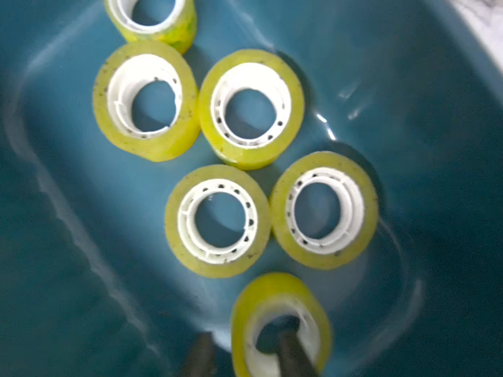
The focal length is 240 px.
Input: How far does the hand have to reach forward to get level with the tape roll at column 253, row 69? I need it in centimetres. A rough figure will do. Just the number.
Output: 6
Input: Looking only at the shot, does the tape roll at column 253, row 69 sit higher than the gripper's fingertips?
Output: yes
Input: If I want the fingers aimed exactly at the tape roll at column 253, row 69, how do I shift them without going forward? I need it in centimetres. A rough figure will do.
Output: right 0, up 9
